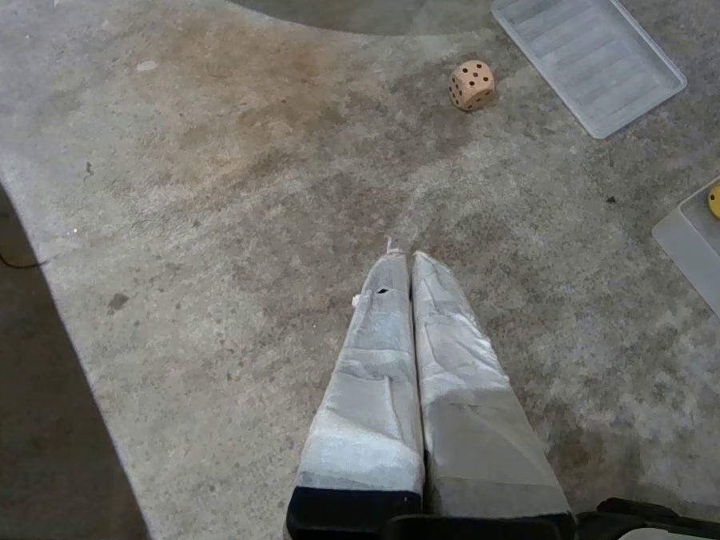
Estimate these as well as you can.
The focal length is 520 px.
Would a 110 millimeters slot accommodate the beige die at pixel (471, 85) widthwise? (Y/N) Y
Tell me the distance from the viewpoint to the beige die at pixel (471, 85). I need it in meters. The depth of the beige die at pixel (471, 85) is 0.715 meters.
